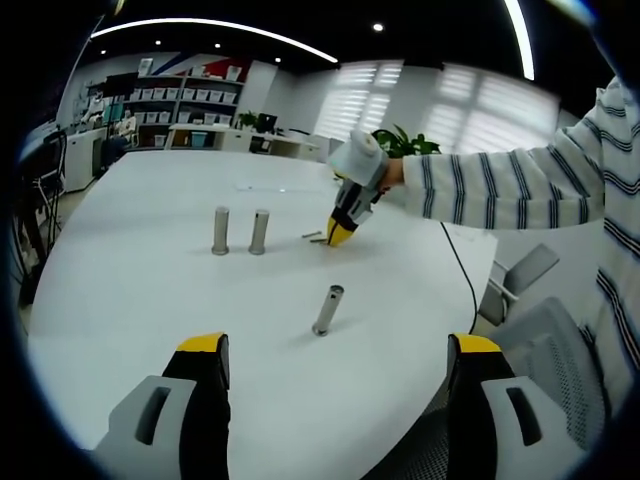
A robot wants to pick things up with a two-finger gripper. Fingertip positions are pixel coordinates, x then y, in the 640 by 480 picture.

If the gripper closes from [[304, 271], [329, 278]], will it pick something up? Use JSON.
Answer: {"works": false, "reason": "misses"}

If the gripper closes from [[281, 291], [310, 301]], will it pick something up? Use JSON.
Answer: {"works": false, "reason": "misses"}

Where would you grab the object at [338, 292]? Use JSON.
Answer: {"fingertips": [[324, 295], [330, 327]]}

